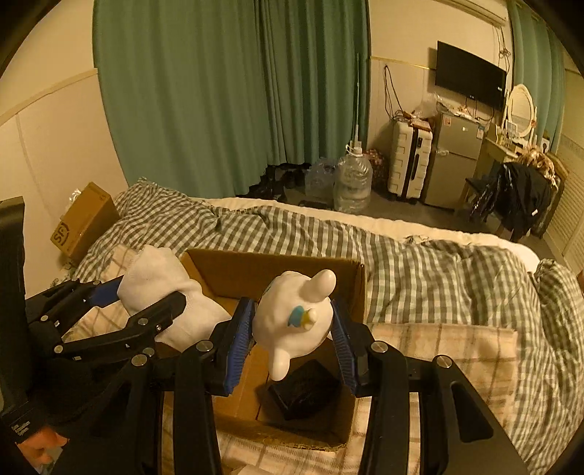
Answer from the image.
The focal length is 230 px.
closer to camera (point x=417, y=239 vs point x=341, y=164) ... point x=417, y=239
point x=453, y=311 vs point x=187, y=232 closest ... point x=453, y=311
straight-line distance point x=379, y=151 to point x=187, y=232 ... 1931 mm
point x=358, y=424 depth ... 190 mm
point x=379, y=151 camera range ... 1838 mm
point x=448, y=211 depth value ... 1570 mm
est. distance point x=453, y=311 to point x=358, y=424 ... 192 mm
